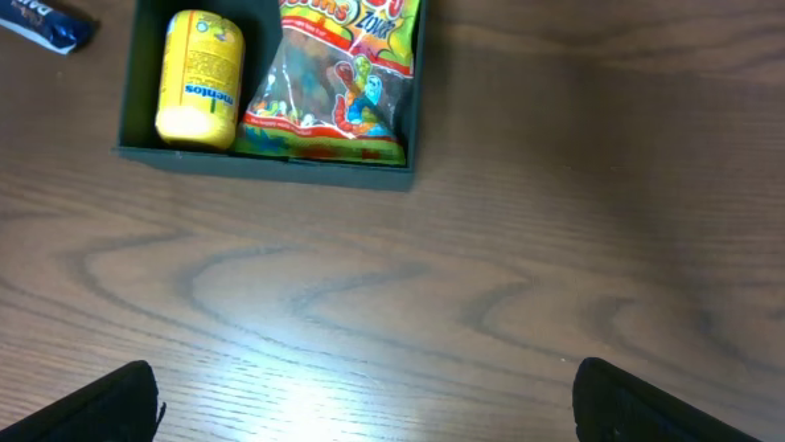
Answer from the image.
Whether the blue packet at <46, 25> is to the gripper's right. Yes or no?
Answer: No.
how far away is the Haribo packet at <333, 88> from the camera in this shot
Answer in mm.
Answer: 316
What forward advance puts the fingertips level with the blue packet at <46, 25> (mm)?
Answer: 312
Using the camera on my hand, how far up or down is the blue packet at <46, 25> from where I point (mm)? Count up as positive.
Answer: +84
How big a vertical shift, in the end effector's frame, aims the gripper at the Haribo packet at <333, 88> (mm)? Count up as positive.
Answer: +39
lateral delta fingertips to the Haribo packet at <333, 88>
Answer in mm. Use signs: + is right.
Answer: -20
